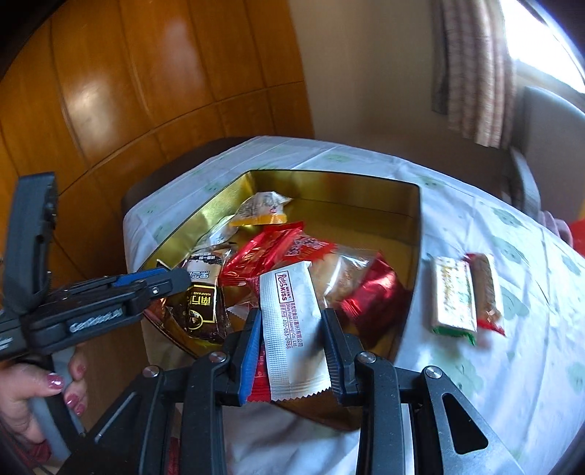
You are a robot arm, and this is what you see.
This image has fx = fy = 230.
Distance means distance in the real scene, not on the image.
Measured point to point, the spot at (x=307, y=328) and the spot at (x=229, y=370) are 1.9 inches apart.
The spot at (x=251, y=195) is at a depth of 14.8 inches.
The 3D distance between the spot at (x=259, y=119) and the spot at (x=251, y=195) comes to 47.0 inches.
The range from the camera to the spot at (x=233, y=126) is 46.3 inches.
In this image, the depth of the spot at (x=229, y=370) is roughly 2.9 inches.
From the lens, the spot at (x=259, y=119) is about 49.9 inches away.
